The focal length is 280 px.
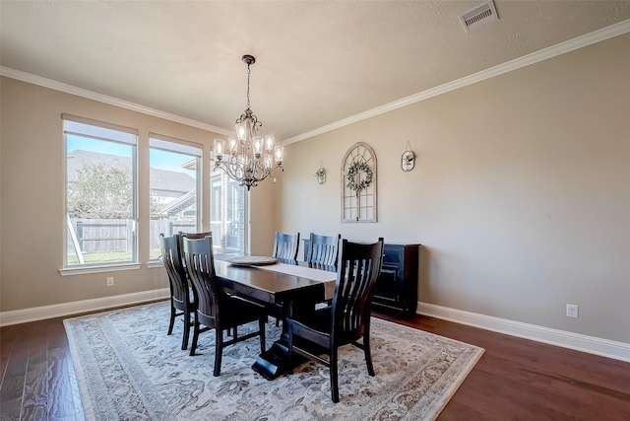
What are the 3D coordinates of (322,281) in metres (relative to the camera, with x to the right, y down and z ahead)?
(0.05, 0.51, 2.00)

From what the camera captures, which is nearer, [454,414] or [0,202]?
[454,414]

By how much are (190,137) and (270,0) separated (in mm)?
2963

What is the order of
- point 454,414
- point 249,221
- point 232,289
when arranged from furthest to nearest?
1. point 249,221
2. point 232,289
3. point 454,414

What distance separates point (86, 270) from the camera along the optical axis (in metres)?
3.50

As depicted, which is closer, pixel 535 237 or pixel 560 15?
pixel 560 15

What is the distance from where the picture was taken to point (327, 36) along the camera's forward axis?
2471mm

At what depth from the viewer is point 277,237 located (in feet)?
11.6

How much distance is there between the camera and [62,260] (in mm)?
3359

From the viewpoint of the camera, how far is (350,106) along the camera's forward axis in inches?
156

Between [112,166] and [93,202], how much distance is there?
54 centimetres

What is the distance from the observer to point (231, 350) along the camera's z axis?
96.0 inches

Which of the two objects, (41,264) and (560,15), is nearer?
(560,15)

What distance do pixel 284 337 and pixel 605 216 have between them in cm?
289

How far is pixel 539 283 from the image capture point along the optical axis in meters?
2.70

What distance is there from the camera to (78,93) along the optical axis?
345 centimetres

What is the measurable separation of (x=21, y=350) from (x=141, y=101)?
300 cm

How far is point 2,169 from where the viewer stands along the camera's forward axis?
3.00 metres

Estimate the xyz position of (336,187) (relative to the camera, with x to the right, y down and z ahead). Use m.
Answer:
(0.34, -0.37, 4.54)

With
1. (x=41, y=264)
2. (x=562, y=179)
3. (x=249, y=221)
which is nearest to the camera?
(x=562, y=179)

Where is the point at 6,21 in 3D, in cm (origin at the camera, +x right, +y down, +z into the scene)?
(-251, -154, 228)

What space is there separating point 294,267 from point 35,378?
200cm

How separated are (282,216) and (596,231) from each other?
434 cm
